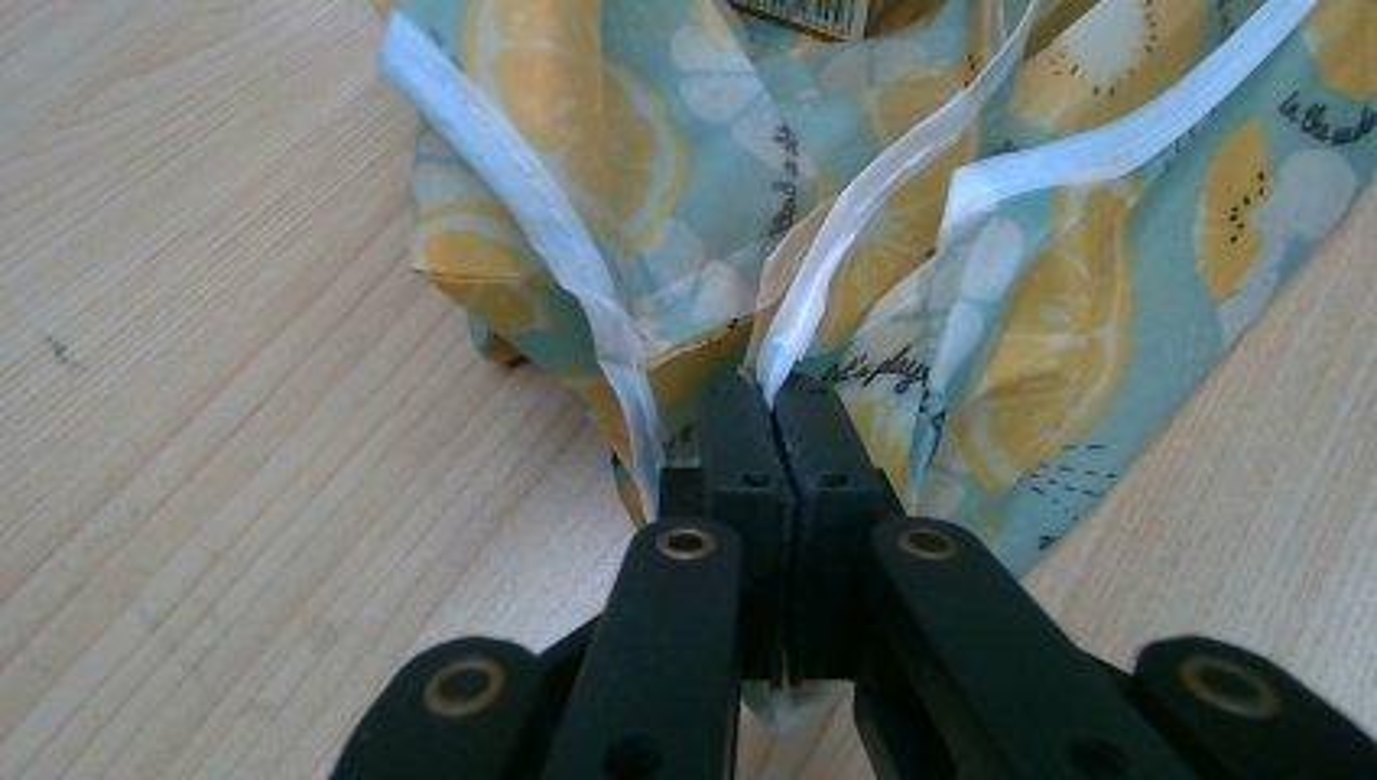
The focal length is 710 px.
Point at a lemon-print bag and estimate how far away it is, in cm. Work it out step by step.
Pixel: (1131, 232)
Edges: (991, 126), (1235, 335)
Span in the image = sqrt((1235 - 991)**2 + (335 - 126)**2) = 321 px
Actual span ~ 6.5 cm
Distance = focal length * actual span / span in the image = 710 * 6.5 / 321 = 14.4 cm
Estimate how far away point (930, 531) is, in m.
0.074
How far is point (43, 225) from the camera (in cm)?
18.3
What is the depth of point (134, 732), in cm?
13.3
